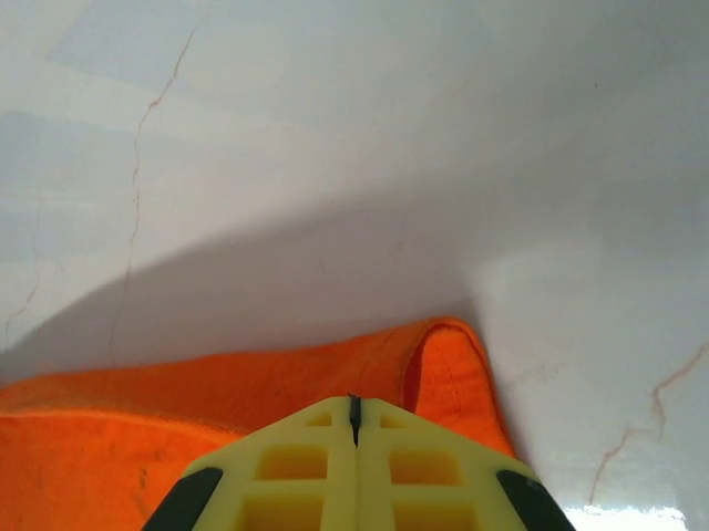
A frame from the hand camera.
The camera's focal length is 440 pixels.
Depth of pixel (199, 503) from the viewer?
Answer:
The camera sees pixel (199, 503) at a depth of 5.5 centimeters.
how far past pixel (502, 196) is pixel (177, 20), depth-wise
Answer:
Measured from the camera, pixel (177, 20) sits behind pixel (502, 196) by 7.5 centimeters.
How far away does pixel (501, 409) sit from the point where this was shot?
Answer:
The photo places pixel (501, 409) at a depth of 14.9 centimeters.
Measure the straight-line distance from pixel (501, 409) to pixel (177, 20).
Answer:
A straight line from pixel (501, 409) to pixel (177, 20) would be 23.3 centimeters long.
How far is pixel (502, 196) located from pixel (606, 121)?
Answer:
The distance separating pixel (502, 196) and pixel (606, 121) is roughly 3.6 centimeters.
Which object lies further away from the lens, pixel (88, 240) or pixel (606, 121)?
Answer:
Between pixel (88, 240) and pixel (606, 121), the object deeper in the scene is pixel (88, 240).
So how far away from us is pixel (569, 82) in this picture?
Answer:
Pixel (569, 82) sits 12.9 centimeters from the camera.
